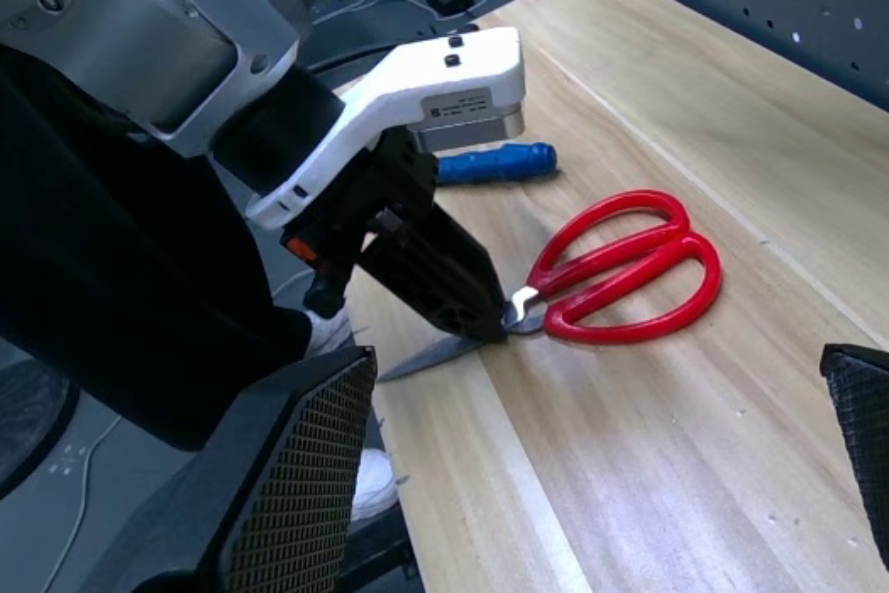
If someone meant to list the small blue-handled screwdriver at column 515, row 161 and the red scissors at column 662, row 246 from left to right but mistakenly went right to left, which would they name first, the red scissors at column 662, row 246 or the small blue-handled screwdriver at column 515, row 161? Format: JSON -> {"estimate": "the red scissors"}
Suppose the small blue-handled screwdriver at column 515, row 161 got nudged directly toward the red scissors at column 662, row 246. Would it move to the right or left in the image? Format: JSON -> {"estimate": "right"}
